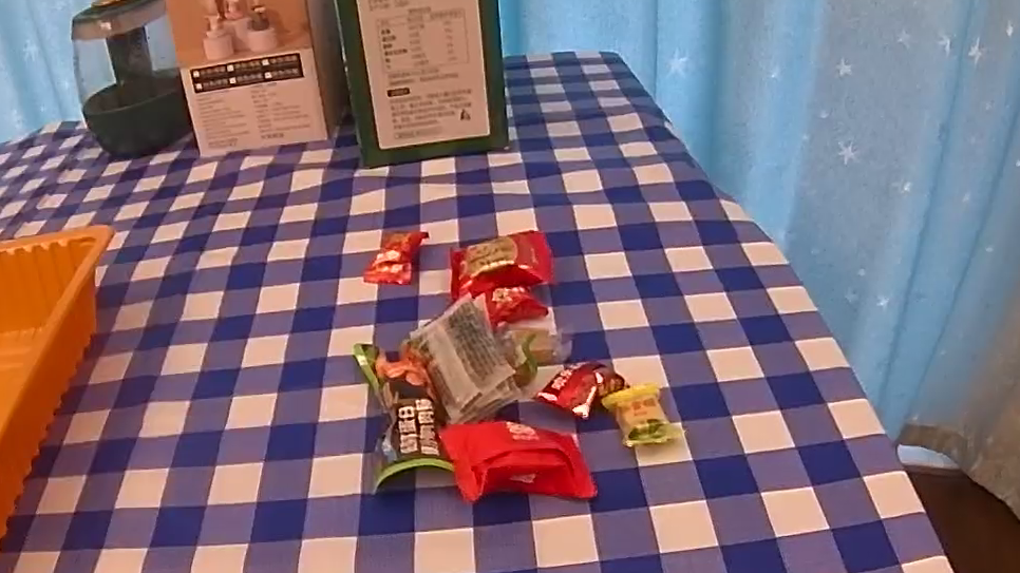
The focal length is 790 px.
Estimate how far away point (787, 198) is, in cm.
96.8
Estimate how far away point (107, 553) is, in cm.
36.6
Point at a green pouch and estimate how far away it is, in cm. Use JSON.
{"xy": [407, 428], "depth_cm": 39.8}
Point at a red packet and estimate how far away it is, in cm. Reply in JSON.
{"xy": [518, 460], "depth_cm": 36.9}
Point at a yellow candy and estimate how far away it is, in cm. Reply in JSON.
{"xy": [641, 414], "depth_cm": 40.0}
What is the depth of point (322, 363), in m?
0.465
